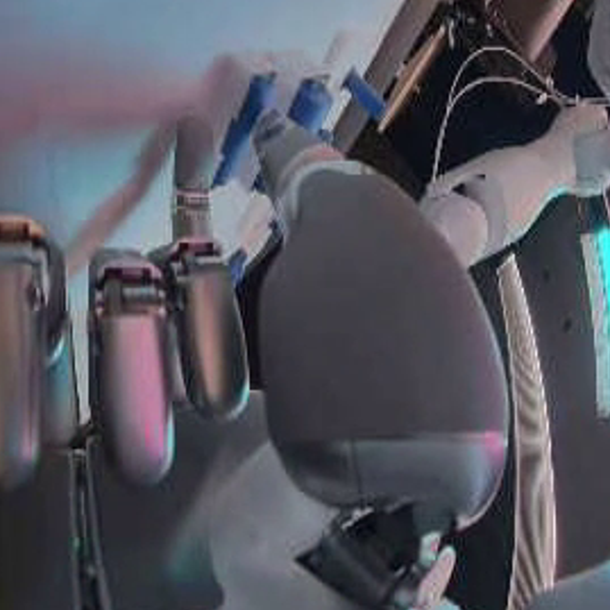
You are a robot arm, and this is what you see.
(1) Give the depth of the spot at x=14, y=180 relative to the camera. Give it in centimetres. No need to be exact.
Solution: Approximately 5 centimetres.
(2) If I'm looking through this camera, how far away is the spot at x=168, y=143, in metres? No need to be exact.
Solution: 0.11 metres from the camera.
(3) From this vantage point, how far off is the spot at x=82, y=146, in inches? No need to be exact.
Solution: Roughly 3 inches from the viewpoint.
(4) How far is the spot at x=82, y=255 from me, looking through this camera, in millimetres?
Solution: Roughly 104 millimetres from the viewpoint.
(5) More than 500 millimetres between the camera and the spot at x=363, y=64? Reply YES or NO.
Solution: NO.
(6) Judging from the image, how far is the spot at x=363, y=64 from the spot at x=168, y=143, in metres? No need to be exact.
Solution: Approximately 0.25 metres.
